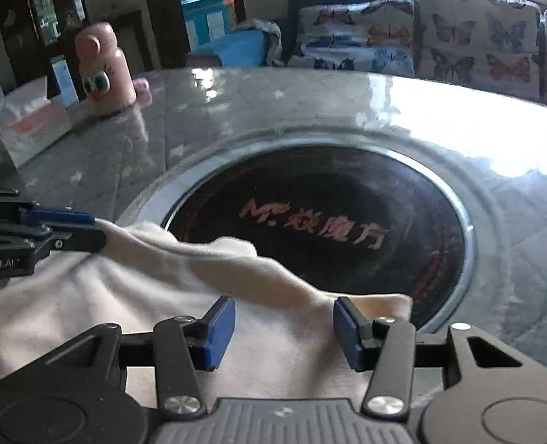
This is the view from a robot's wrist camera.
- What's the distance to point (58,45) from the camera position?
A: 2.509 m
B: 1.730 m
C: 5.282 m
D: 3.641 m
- A
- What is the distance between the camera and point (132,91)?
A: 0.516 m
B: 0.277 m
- A
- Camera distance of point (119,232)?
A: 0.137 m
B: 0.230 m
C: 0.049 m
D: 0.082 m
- B
